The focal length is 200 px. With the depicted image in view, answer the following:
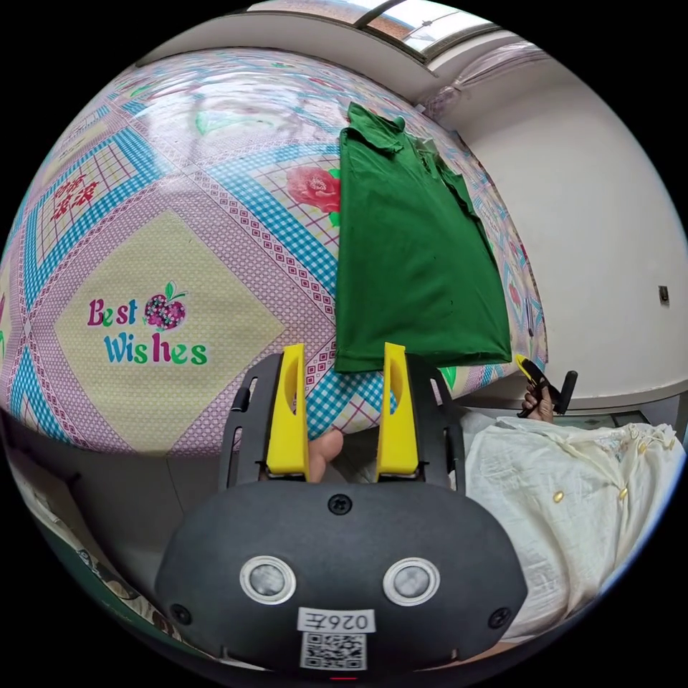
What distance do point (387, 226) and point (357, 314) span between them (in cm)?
18.0

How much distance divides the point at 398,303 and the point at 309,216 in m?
0.176

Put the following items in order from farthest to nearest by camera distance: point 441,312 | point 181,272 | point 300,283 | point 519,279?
point 519,279 → point 441,312 → point 300,283 → point 181,272

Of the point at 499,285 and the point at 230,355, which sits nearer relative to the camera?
the point at 230,355

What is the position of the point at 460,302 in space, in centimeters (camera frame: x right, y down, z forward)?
(24.4, -10.0, 38.7)

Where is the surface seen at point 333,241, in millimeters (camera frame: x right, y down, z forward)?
(-17, -142, 246)

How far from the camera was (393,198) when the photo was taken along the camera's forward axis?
1.059 feet

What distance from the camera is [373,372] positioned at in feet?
0.852

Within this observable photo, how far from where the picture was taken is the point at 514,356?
58.8 cm

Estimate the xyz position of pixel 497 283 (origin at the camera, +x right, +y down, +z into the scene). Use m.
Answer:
(0.517, -0.225, 0.555)

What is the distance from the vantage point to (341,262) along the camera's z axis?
0.242 m

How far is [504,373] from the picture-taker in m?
0.517

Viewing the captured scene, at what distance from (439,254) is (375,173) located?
214 millimetres

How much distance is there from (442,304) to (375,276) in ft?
0.527

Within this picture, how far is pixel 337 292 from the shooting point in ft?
0.779

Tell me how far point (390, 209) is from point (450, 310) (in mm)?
223

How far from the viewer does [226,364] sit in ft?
0.567

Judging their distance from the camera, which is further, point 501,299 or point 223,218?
point 501,299

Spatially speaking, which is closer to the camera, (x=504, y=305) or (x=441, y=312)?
(x=441, y=312)

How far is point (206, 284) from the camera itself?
0.540 feet

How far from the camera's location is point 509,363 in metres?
0.549

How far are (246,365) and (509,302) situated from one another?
86.7cm

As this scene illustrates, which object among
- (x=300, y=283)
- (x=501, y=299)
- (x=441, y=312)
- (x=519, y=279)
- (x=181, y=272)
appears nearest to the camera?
(x=181, y=272)
